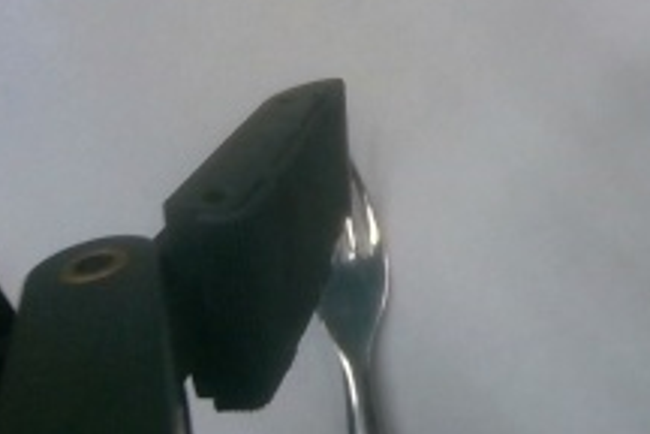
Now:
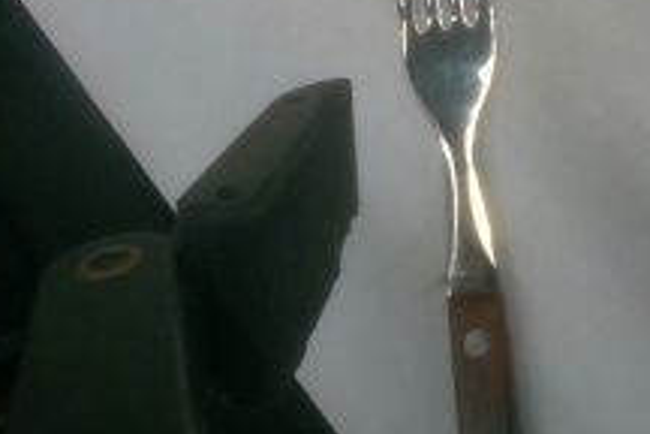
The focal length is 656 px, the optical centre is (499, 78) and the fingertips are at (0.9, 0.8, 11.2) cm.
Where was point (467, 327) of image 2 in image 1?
out of view
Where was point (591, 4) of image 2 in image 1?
[467, 229]
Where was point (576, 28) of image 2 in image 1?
[455, 252]
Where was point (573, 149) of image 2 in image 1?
[458, 359]
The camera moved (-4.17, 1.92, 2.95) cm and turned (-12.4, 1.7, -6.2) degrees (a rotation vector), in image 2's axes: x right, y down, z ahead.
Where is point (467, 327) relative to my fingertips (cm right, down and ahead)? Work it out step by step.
Same point in image 1: out of view, so can't triangulate
Estimated depth ≈ 15.3 cm
Right of the camera = (x - centre x) × depth / focal length = (467 - 499) × 15.3 / 656 = -0.7 cm
Down from the camera = (y - centre y) × depth / focal length = (327 - 78) × 15.3 / 656 = 5.8 cm
From the fingertips = (right, down, depth) - fingertips = (-0.7, 5.8, 15.3) - (0.9, 0.8, 11.2) = (-1.6, 5.0, 4.1) cm
Between the fingers? no
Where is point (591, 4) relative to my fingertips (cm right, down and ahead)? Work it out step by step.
Same point in image 1: (467, 229)
Lens distortion: small
Corrected for the turn = (467, 229) rotated by (12.4, -1.7, 6.2) degrees = (440, 80)
Disparity in x = 440 - 591 = -151 px
Pixels from centre = 440 - 499 = -59 px
Depth = (focal length × move right - pixels from centre × move ahead) / disparity = (656 × (-4.17) - (-59) × 2.95) / (-151) = (-2735.52 - (-174.05)) / (-151) = -2561.47 / (-151) = 17.0 cm
Right of the camera = (x - centre x) × depth / focal length = (591 - 499) × 17.0 / 656 = 2.4 cm
Down from the camera = (y - centre y) × depth / focal length = (4 - 78) × 17.0 / 656 = -1.9 cm
From the fingertips = (right, down, depth) - fingertips = (2.4, -1.9, 17.0) - (0.9, 0.8, 11.2) = (1.5, -2.7, 5.8) cm
Between the fingers? no
